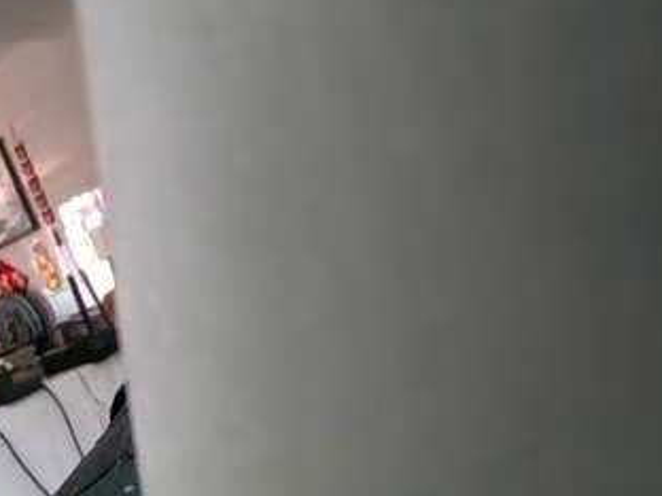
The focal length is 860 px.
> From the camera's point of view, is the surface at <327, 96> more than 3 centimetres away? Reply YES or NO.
YES
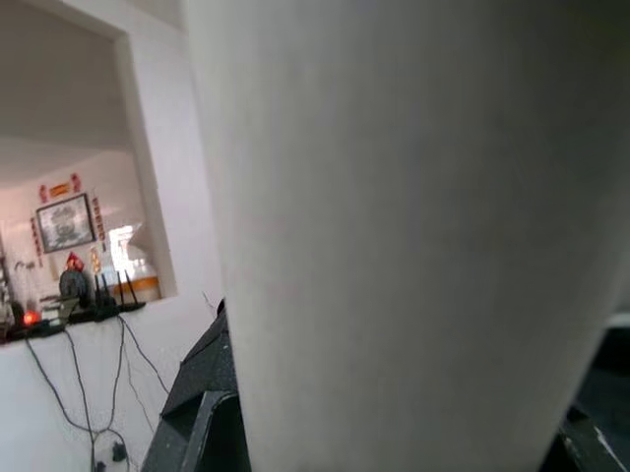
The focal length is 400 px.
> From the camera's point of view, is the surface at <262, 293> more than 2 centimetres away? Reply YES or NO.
YES
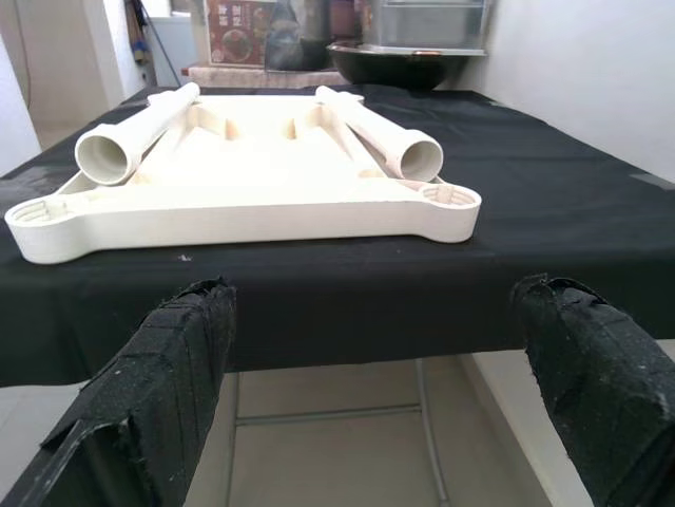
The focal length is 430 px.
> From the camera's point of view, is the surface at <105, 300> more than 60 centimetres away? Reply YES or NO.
NO
